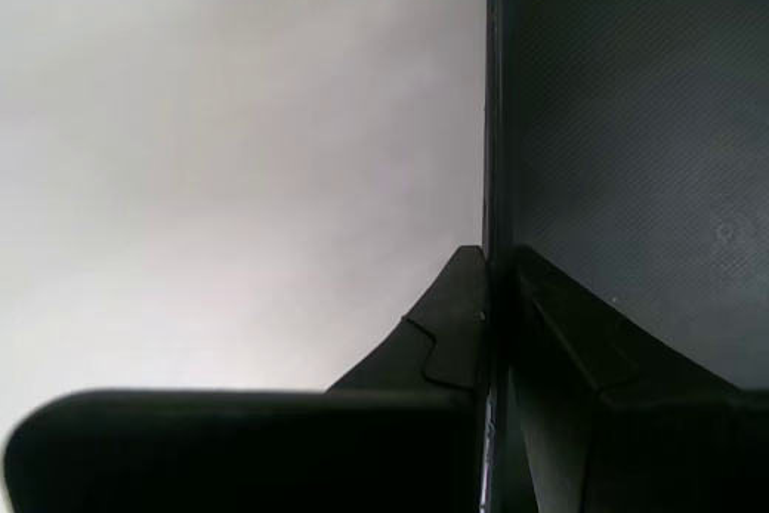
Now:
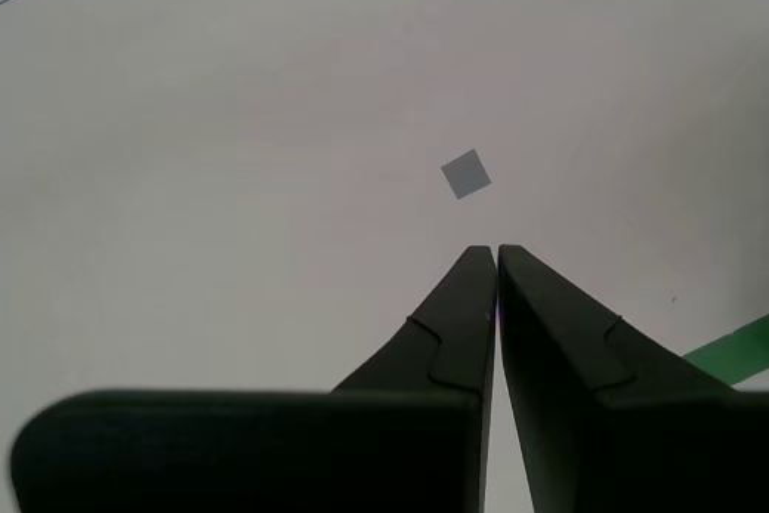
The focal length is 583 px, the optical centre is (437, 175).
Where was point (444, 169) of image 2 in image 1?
out of view
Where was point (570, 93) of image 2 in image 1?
out of view
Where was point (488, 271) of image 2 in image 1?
on the gripper
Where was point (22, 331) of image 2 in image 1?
out of view
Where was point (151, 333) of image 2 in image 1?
out of view
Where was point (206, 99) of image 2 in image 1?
out of view
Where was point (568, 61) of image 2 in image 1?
out of view
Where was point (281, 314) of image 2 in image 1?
out of view
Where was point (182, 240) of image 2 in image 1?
out of view
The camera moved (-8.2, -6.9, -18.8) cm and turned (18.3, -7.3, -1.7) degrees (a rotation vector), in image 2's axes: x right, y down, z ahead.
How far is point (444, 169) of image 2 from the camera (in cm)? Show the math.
In image 1: out of view, so can't triangulate
Depth: about 34.9 cm
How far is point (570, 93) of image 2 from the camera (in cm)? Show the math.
In image 1: out of view, so can't triangulate
Depth: about 34.3 cm
